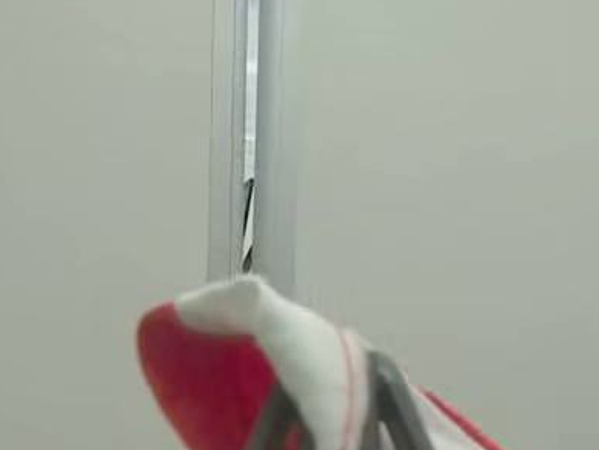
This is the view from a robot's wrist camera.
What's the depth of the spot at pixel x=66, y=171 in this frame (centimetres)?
56.2
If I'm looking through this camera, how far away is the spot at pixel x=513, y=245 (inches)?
26.0
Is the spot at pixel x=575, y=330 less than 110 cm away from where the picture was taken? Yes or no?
yes
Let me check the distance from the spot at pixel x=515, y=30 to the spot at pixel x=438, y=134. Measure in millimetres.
127
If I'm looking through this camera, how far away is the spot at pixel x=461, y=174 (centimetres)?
65.4
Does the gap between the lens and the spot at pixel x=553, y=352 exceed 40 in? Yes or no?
no
